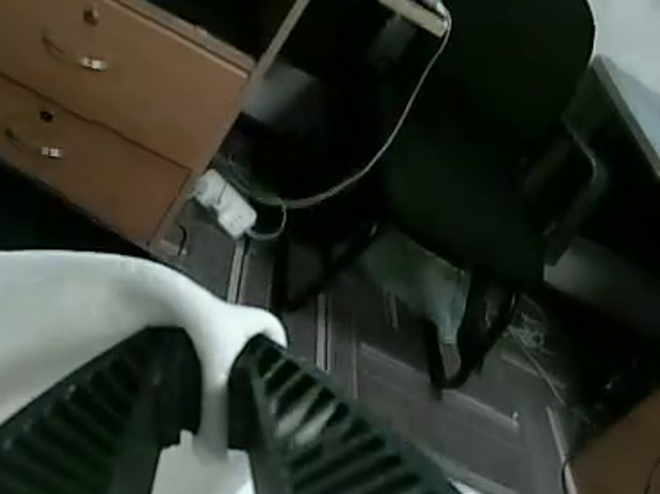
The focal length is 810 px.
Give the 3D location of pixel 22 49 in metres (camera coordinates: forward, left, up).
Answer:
(1.229, 0.482, 0.311)

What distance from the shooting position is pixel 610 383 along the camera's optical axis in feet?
7.512

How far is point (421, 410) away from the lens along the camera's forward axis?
70.04 inches

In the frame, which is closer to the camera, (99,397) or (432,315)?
(99,397)

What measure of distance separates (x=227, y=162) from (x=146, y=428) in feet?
6.217

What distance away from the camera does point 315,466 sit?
0.099m

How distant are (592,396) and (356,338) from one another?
78.6cm

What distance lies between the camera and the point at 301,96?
2095 millimetres

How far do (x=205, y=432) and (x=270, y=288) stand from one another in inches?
65.51

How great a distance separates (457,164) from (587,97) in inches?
23.07

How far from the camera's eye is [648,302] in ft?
7.606

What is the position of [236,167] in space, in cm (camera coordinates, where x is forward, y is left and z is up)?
(197.6, 22.9, 19.5)

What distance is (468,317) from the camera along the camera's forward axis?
1.931m

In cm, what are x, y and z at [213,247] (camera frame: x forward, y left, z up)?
(177.8, 25.8, 0.0)

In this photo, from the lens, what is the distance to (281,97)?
2.104 meters

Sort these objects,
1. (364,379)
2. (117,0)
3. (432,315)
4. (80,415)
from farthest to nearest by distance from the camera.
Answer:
(432,315)
(364,379)
(117,0)
(80,415)

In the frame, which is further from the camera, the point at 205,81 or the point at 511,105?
the point at 511,105

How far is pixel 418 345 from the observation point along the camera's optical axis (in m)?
1.946

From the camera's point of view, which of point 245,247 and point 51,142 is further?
point 245,247

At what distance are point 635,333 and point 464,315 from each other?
69.2cm

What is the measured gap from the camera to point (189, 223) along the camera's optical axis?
178.9 cm

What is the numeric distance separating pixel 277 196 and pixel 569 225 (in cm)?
66.6

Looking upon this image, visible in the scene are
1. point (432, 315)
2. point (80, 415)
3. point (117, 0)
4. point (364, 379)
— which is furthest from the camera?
point (432, 315)
